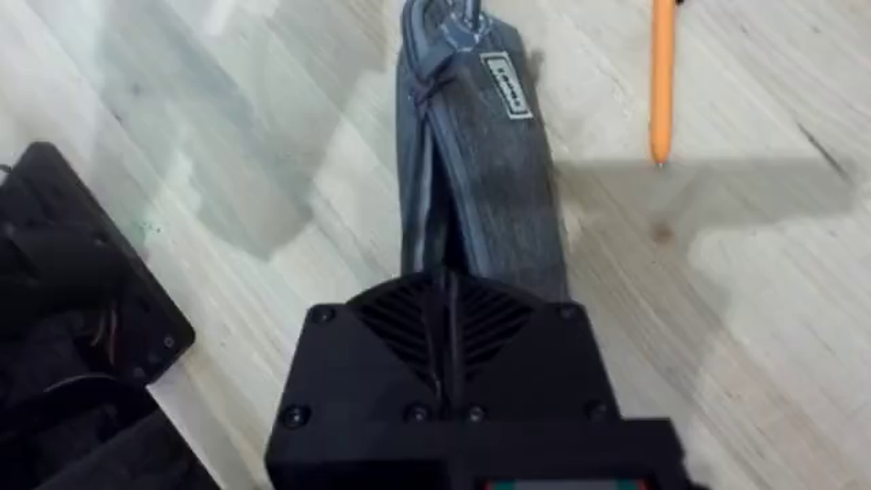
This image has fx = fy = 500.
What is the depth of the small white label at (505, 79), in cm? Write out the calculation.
True size ≈ 3.6 cm
Edges: (492, 51), (525, 119)
Apparent size = √((525 - 492)² + (119 - 51)²) = 76 px
Distance from the camera = focal length · true size / apparent size = 500 · 3.6 / 76 = 23.7 cm
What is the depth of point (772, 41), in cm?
25.3
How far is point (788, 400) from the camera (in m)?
0.27
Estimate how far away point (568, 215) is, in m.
0.29
